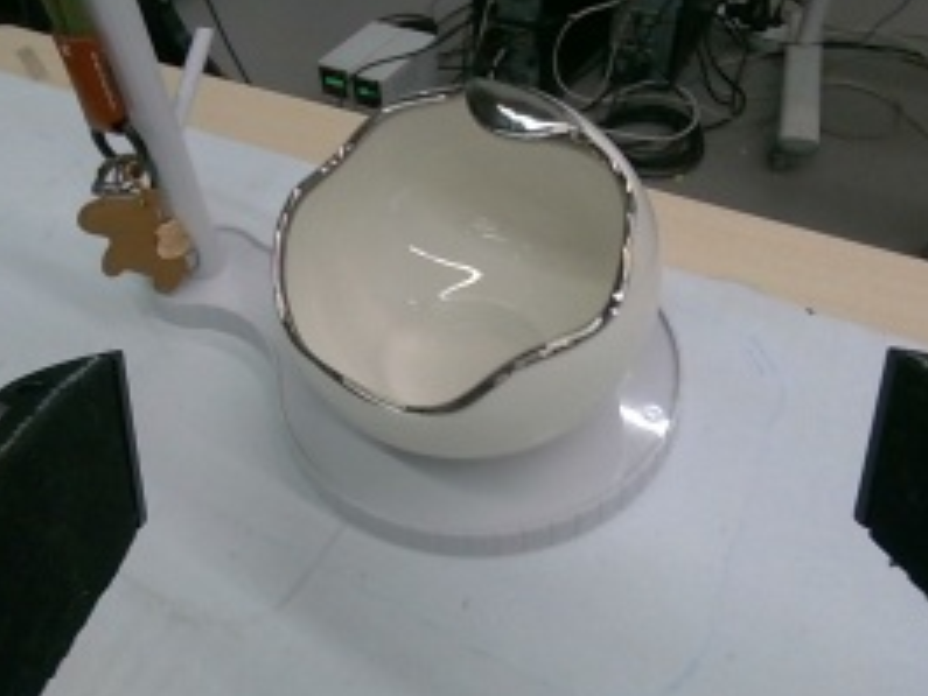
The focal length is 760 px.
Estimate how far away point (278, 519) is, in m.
0.290
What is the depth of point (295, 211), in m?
0.275
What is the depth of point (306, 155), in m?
0.475
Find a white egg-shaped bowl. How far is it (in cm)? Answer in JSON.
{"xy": [464, 243], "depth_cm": 31.2}
